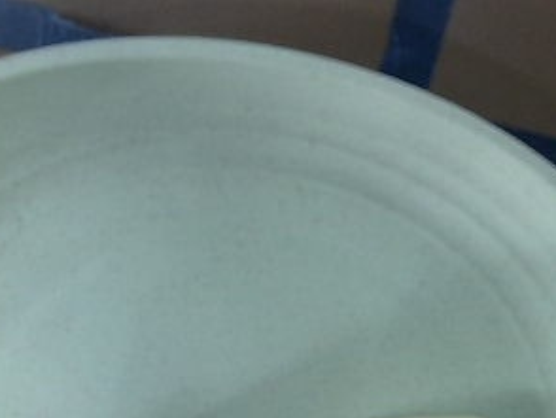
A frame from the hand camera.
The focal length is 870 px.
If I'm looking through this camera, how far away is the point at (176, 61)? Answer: About 14.1 cm.
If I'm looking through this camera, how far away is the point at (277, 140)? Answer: About 16.5 cm.
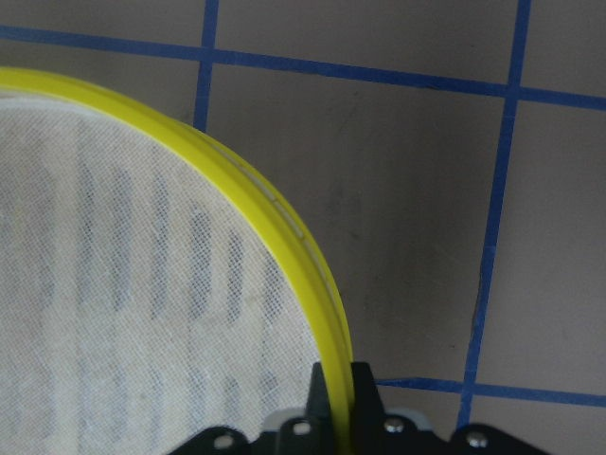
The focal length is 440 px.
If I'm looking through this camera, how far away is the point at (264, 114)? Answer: About 33.5 cm.
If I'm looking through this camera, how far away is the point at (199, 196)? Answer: About 14.9 cm.
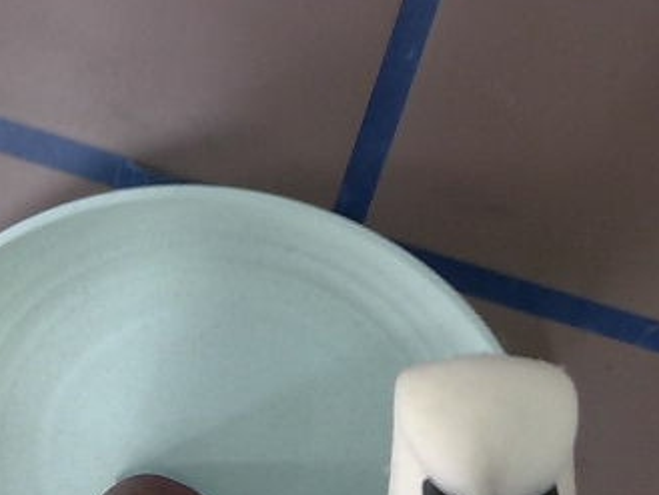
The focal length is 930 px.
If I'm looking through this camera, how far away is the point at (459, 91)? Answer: About 25.6 cm.
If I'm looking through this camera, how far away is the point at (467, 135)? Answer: About 26.1 cm.
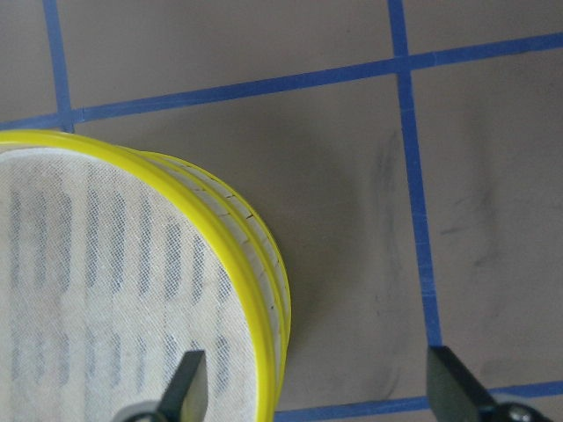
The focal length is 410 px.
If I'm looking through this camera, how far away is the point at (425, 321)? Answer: About 28.5 cm.
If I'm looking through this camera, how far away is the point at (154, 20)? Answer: About 28.8 cm.
